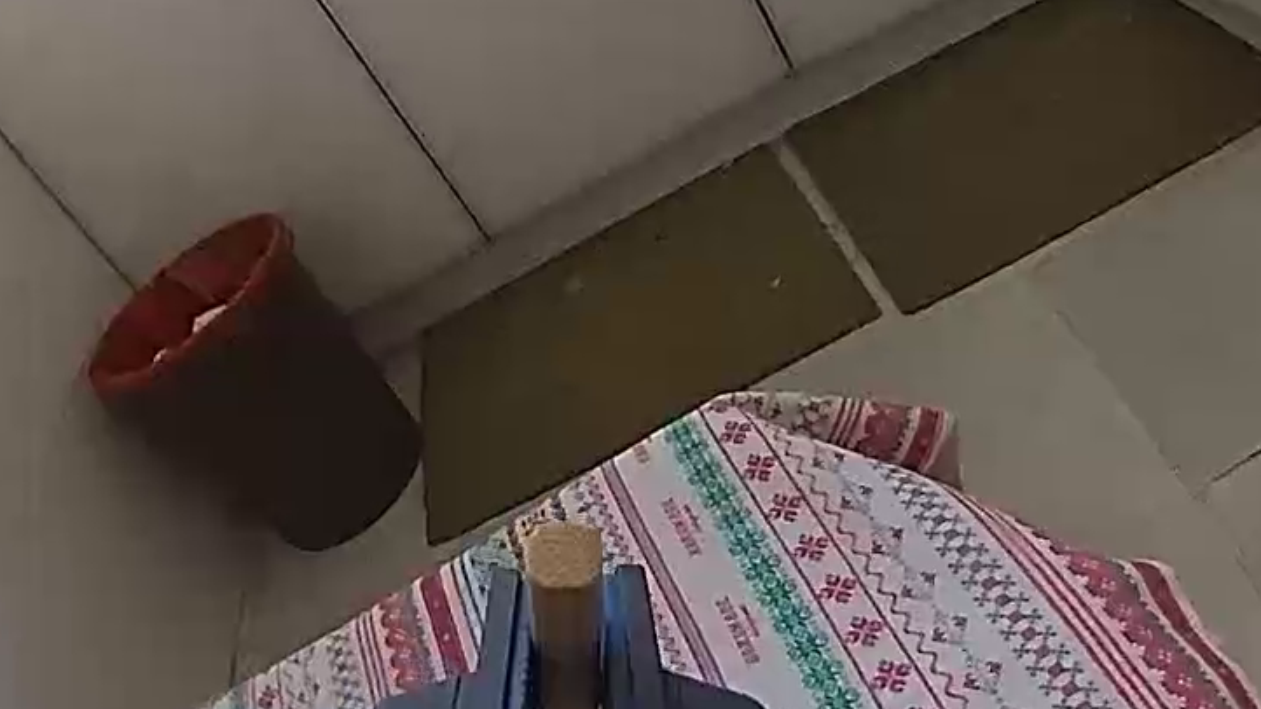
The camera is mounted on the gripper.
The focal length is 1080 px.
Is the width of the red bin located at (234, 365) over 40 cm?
no

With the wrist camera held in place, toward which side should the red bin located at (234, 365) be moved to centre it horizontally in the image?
right

